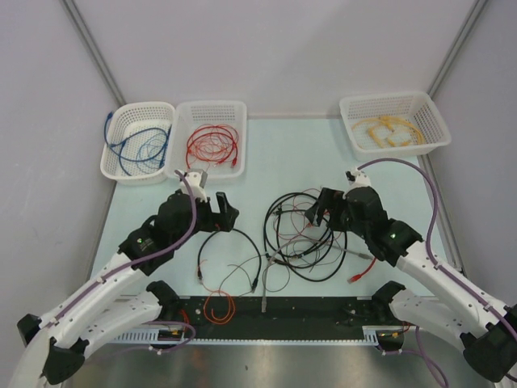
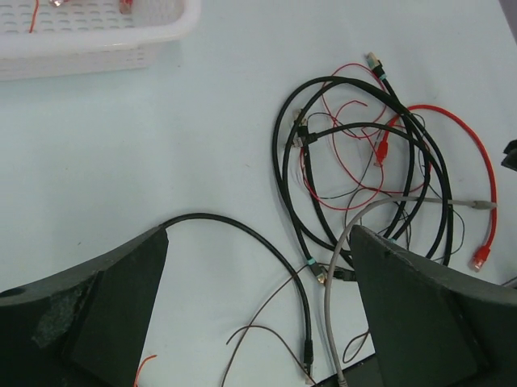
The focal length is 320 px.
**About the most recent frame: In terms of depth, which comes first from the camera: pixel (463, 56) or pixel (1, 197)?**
Pixel (1, 197)

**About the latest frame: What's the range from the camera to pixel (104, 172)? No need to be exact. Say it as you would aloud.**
Thirty-one centimetres

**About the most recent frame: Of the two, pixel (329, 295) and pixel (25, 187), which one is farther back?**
Pixel (329, 295)

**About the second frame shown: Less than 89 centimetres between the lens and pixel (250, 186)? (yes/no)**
Yes

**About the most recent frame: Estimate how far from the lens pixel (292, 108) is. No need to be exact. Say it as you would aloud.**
Forty centimetres

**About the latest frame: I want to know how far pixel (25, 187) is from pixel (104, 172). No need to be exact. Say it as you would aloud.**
Seven centimetres

